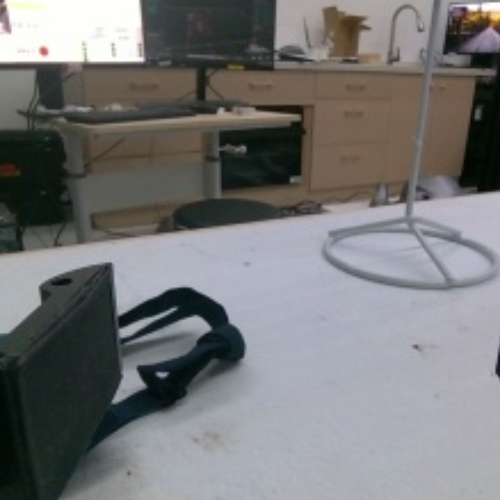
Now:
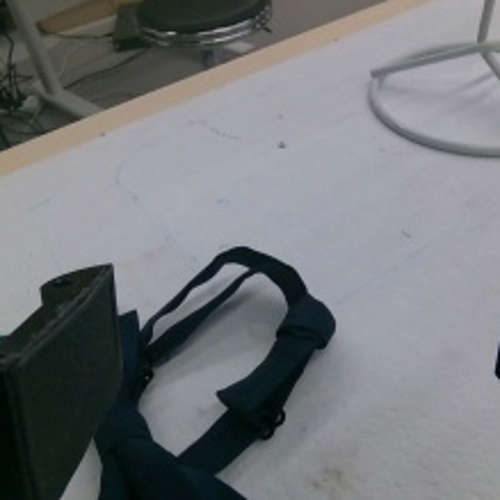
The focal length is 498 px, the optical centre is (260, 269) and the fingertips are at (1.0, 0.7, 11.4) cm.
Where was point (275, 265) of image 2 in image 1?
[208, 303]
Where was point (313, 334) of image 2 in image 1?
[224, 340]
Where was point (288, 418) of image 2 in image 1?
[189, 400]
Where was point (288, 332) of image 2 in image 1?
[205, 339]
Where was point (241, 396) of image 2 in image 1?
[156, 371]
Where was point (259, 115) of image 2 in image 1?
[236, 247]
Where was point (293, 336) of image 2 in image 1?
[207, 341]
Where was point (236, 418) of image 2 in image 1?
[147, 392]
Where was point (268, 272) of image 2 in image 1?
[202, 312]
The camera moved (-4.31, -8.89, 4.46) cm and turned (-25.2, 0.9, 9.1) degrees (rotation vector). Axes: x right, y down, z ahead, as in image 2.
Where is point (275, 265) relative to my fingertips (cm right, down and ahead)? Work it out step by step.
In image 1: (208, 303)
Lens distortion: small
Corrected for the turn = (208, 303) rotated by (25.2, -0.9, -9.1) degrees = (184, 85)
Parallax in y = 85 - 265 = -180 px
Pixels from centre = 85 - 269 = -184 px
Depth = (focal length × move down - pixels from centre × move ahead) / parallax = (498 × (-8.89) - (-184) × 4.46) / (-180) = (-4427.22 - (-820.64)) / (-180) = -3606.58 / (-180) = 20.0 cm
Right of the camera = (x - centre x) × depth / focal length = (275 - 260) × 20.0 / 498 = 0.6 cm
Down from the camera = (y - centre y) × depth / focal length = (265 - 269) × 20.0 / 498 = -0.2 cm
Offset = (right, down, depth) - fingertips = (0.6, -0.2, 20.0) - (1.0, 0.7, 11.4) = (-0.4, -0.9, 8.6) cm
Between the fingers? no
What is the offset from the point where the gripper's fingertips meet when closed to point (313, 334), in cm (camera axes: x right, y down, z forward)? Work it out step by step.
In image 1: (224, 340)
Lens distortion: small
Corrected for the turn = (224, 340) rotated by (25.2, -0.9, -9.1) degrees = (209, 123)
Parallax in y = 123 - 334 = -211 px
Pixels from centre = 123 - 269 = -146 px
Depth = (focal length × move down - pixels from centre × move ahead) / parallax = (498 × (-8.89) - (-146) × 4.46) / (-211) = (-4427.22 - (-651.16)) / (-211) = -3776.06 / (-211) = 17.9 cm
Right of the camera = (x - centre x) × depth / focal length = (313 - 260) × 17.9 / 498 = 1.9 cm
Down from the camera = (y - centre y) × depth / focal length = (334 - 269) × 17.9 / 498 = 2.3 cm
Offset = (right, down, depth) - fingertips = (1.9, 2.3, 17.9) - (1.0, 0.7, 11.4) = (0.9, 1.6, 6.5) cm
Between the fingers? no
